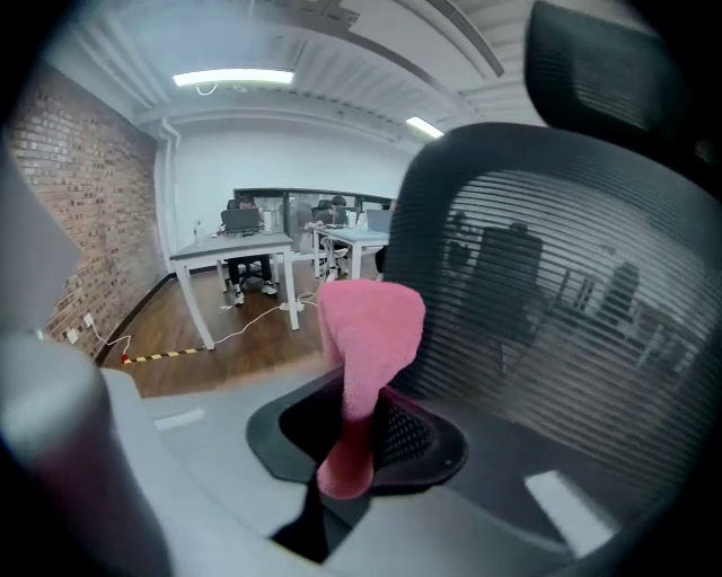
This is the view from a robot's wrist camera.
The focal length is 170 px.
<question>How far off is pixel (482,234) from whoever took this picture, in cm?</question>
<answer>8.1</answer>
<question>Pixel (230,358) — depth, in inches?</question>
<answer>38.4</answer>
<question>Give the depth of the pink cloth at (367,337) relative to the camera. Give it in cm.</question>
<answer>8.7</answer>
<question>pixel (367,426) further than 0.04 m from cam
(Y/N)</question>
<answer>Y</answer>
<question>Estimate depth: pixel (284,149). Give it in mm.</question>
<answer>2293</answer>
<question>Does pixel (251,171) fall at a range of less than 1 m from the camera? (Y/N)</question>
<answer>N</answer>
